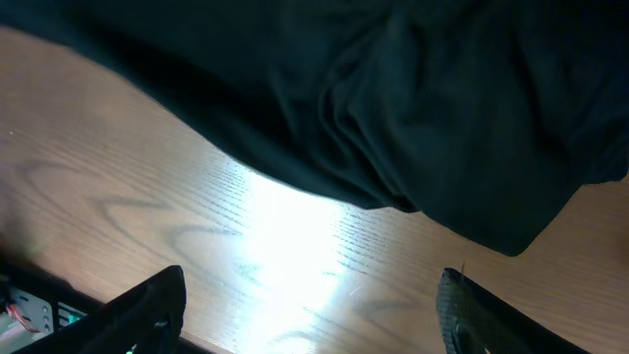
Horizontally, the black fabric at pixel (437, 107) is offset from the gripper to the right.
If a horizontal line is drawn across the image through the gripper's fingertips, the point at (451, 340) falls below it.
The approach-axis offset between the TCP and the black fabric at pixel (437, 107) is 173 millimetres.
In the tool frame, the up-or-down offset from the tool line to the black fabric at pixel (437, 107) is 17 millimetres up.
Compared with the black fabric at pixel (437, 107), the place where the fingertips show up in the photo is lower.
